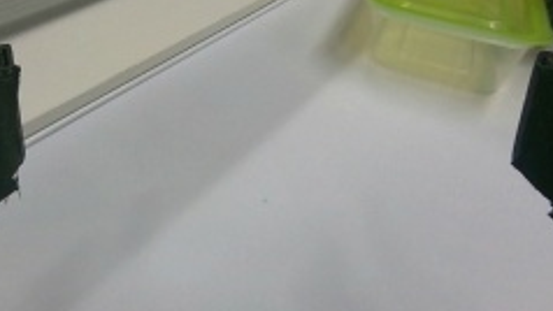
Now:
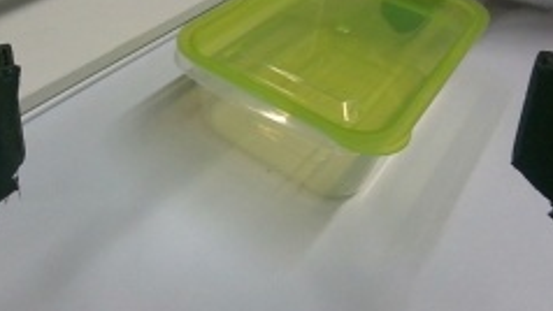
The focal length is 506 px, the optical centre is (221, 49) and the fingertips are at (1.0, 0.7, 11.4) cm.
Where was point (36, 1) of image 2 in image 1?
[38, 26]
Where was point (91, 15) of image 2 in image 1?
[93, 40]
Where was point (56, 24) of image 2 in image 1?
[59, 49]
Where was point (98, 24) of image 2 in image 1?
[100, 50]
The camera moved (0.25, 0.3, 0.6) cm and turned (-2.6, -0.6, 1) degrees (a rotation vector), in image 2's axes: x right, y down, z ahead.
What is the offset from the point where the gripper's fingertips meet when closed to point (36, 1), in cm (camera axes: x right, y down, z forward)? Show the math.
Match in image 1: (38, 26)
Lens distortion: small
With the camera's turn undone = (38, 26) rotated by (2.6, 0.6, -1) degrees = (43, 6)
Disparity in x = 43 - 36 = 7 px, too small to triangulate
Depth by eye: about 32.4 cm
Right of the camera = (x - centre x) * depth / focal length = (36 - 221) * 32.4 / 506 = -11.8 cm
Down from the camera = (y - centre y) * depth / focal length = (1 - 49) * 32.4 / 506 = -3.1 cm
Offset = (right, down, depth) - fingertips = (-11.8, -3.1, 32.4) - (1.0, 0.7, 11.4) = (-12.8, -3.8, 21.0) cm
Between the fingers? no
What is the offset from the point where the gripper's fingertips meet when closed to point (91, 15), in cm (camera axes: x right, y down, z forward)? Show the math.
Match in image 1: (93, 40)
Lens distortion: small
With the camera's turn undone = (93, 40) rotated by (2.6, 0.6, -1) degrees = (98, 19)
Disparity in x = 98 - 91 = 7 px, too small to triangulate
Depth by eye: about 31.4 cm
Right of the camera = (x - centre x) * depth / focal length = (91 - 221) * 31.4 / 506 = -8.1 cm
Down from the camera = (y - centre y) * depth / focal length = (15 - 49) * 31.4 / 506 = -2.1 cm
Offset = (right, down, depth) - fingertips = (-8.1, -2.1, 31.4) - (1.0, 0.7, 11.4) = (-9.1, -2.8, 20.0) cm
Between the fingers? no
